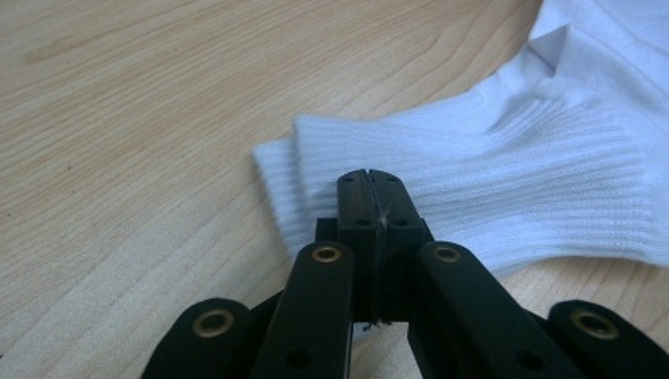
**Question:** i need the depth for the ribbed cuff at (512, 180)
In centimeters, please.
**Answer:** Approximately 10.2 cm.

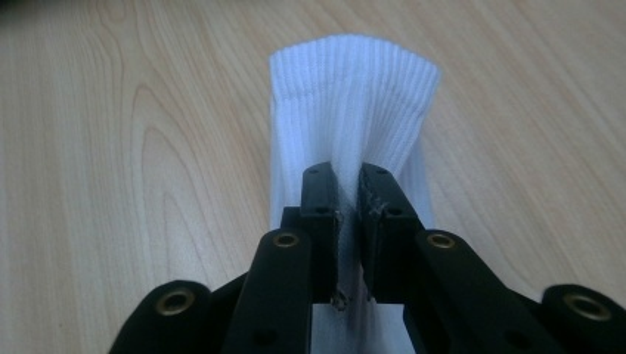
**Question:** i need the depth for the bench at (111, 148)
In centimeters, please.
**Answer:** Approximately 16.0 cm.

